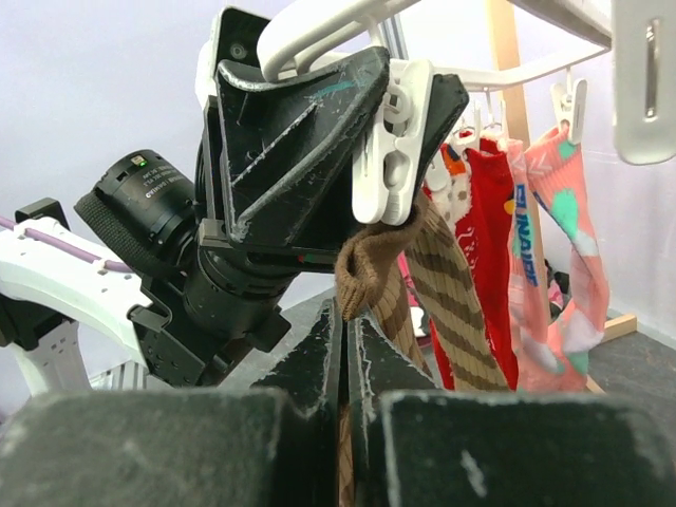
[request] What's the z-distance of the red sock seen at [484, 243] from the camera, in metres?
[reply] 0.366 m.
[request] Estimate the camera's range to pixel [133, 338]. [metres]
[reply] 0.317 m.
[request] What distance separates the white clip peg seen at [391, 173] from the camera, in metres?
[reply] 0.146 m.
[request] Give the depth of the brown striped sock seen at [439, 285] relative to the camera. [metres]
[reply] 0.227 m.
